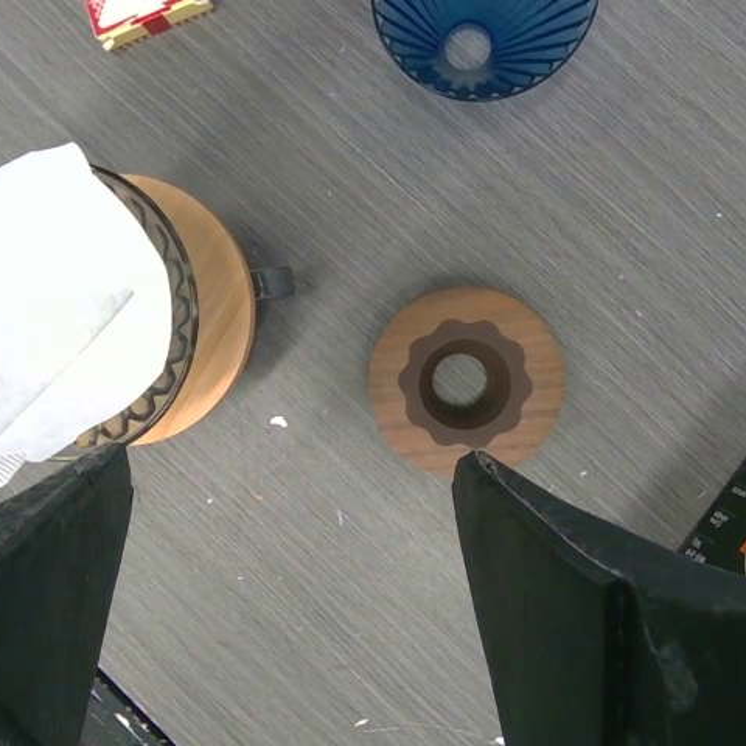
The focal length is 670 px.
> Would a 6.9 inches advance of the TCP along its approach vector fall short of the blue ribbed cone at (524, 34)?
yes
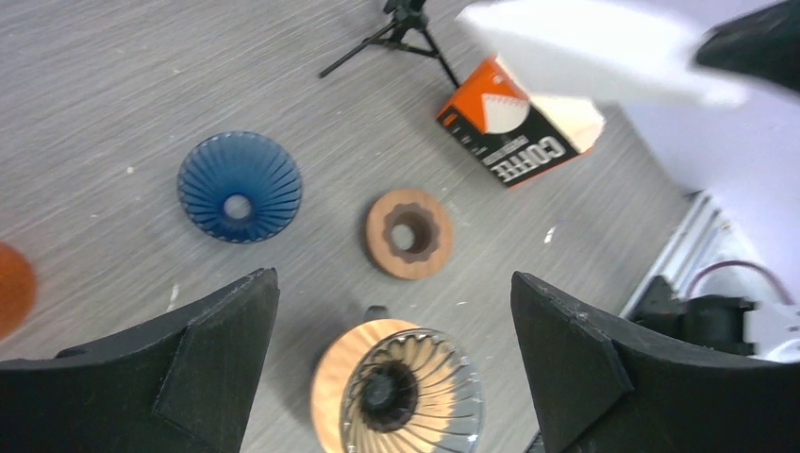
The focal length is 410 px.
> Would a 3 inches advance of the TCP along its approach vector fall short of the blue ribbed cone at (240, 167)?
yes
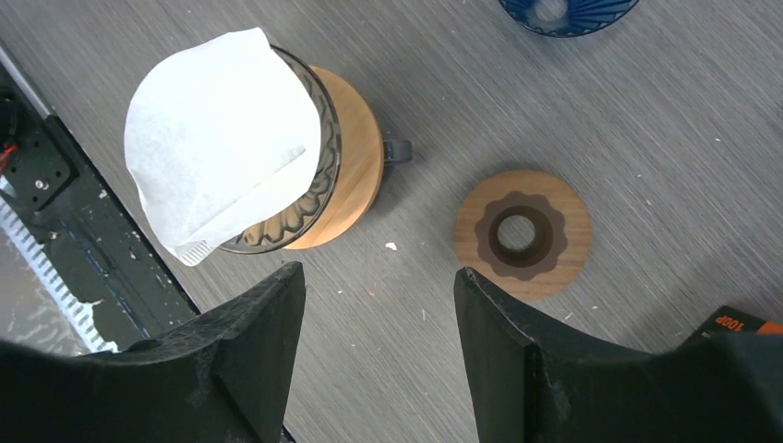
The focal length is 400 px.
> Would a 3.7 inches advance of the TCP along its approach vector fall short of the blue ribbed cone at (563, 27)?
yes
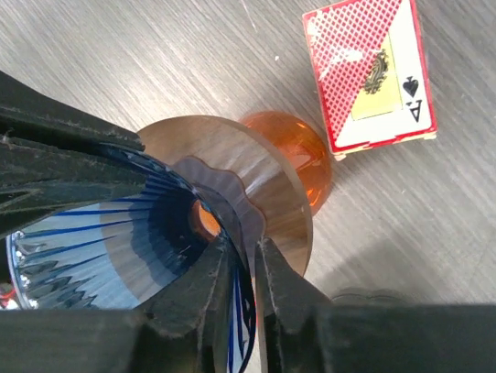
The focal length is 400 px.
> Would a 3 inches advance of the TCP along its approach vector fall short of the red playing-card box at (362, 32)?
yes
